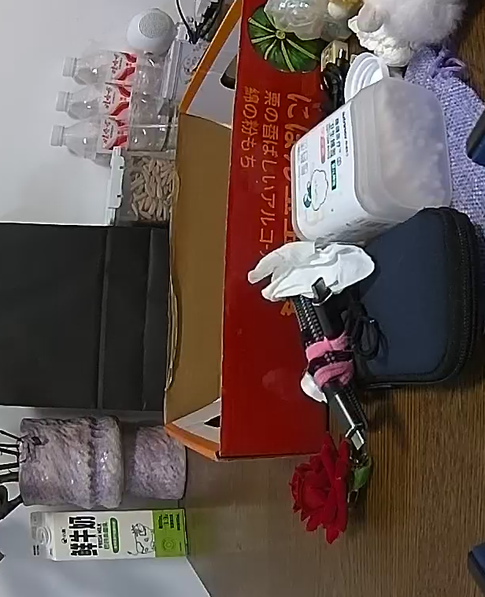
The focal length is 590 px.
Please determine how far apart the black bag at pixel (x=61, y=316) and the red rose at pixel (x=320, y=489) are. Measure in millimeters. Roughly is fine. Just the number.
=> 558
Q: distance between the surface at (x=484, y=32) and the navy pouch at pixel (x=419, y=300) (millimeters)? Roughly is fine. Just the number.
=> 131
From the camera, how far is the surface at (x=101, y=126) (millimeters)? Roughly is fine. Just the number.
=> 873
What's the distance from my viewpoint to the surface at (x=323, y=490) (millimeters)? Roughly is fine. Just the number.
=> 306
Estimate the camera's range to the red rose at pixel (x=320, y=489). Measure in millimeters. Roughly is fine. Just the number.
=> 307
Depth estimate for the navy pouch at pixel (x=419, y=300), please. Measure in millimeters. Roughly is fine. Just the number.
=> 226
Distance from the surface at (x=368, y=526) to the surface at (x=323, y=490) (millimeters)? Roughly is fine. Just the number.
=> 36
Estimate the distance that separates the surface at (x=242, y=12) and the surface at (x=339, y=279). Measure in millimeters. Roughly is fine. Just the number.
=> 227
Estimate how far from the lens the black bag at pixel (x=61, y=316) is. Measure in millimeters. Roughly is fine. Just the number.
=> 776
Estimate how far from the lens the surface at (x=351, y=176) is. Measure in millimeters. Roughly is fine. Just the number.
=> 255
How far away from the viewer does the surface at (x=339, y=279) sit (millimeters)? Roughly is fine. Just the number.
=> 263
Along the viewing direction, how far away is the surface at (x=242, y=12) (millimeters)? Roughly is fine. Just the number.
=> 376
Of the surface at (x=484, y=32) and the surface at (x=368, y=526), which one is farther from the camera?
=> surface at (x=368, y=526)
